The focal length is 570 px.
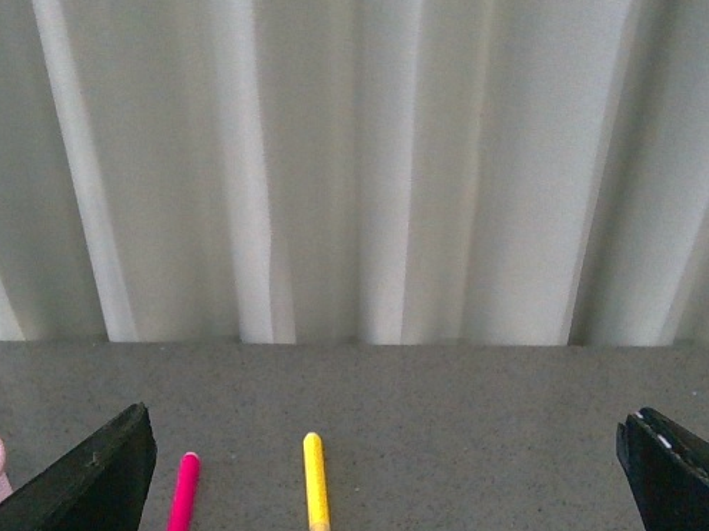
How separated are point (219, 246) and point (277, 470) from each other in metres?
0.27

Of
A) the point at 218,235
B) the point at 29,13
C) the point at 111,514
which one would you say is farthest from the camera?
the point at 218,235

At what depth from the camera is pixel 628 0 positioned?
474 millimetres

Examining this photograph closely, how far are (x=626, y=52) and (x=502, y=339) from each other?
31.9cm

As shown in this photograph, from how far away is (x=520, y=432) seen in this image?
51.1 centimetres

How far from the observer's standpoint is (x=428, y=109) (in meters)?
0.53

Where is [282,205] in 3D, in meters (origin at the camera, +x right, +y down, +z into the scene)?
(-0.072, -0.060, 0.573)

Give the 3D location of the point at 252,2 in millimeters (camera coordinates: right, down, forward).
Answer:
(-84, -216, 476)

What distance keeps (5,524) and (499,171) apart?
0.56 meters

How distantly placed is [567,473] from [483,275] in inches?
9.10

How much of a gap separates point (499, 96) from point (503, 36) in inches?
2.05

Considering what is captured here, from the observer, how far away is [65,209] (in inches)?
24.60

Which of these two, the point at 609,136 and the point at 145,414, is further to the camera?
the point at 609,136

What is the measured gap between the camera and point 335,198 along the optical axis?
0.59 meters

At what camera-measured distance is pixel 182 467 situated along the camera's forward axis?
452mm

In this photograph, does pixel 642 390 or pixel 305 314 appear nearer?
pixel 642 390

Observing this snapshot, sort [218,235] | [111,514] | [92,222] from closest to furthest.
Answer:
[111,514] < [92,222] < [218,235]

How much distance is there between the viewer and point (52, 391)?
21.90 inches

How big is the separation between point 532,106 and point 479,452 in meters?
0.32

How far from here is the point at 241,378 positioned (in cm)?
58.3

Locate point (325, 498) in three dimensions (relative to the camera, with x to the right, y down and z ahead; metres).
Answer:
(-0.022, 0.180, 0.428)

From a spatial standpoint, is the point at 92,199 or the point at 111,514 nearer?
the point at 111,514

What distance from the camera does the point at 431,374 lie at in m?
0.59
